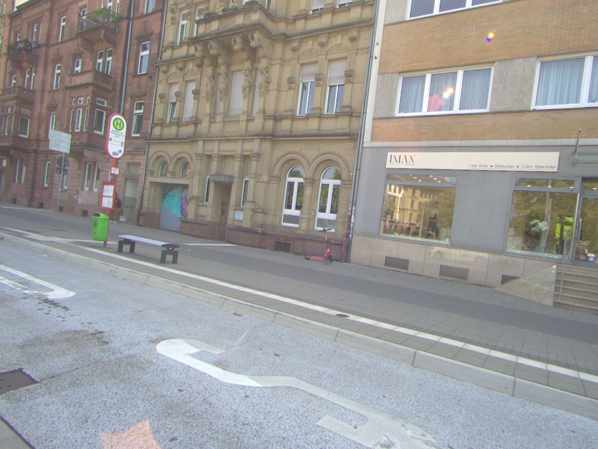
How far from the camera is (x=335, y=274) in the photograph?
10.4 m

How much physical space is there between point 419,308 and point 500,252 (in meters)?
5.67

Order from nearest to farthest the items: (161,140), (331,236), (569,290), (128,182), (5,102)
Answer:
1. (569,290)
2. (331,236)
3. (161,140)
4. (128,182)
5. (5,102)

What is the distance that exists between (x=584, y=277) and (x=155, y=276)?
10463mm

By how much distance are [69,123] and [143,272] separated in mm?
22448

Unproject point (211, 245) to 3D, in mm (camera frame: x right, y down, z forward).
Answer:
(-3565, 844, 15430)

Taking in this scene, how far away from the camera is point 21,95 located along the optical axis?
29.9 m

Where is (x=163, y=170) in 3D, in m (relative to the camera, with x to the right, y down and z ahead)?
(-7.85, -3.01, 22.15)

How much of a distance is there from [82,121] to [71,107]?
5.78 ft

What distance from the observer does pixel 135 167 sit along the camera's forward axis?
23054 mm

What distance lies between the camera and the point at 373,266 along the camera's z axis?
13.5 metres

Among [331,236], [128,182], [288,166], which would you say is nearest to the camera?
[331,236]

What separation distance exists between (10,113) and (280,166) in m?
25.8

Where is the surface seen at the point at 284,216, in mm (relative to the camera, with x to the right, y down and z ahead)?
(-638, -328, 16631)

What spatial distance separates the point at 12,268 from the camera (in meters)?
7.21

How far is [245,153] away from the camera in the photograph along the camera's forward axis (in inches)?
678

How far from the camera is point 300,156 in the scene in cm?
1575

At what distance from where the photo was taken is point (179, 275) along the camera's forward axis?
7.27m

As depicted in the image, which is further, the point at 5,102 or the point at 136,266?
the point at 5,102

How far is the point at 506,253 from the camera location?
434 inches

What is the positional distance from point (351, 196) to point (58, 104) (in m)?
25.6

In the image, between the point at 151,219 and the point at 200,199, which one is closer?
the point at 200,199

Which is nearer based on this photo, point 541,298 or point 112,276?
point 112,276
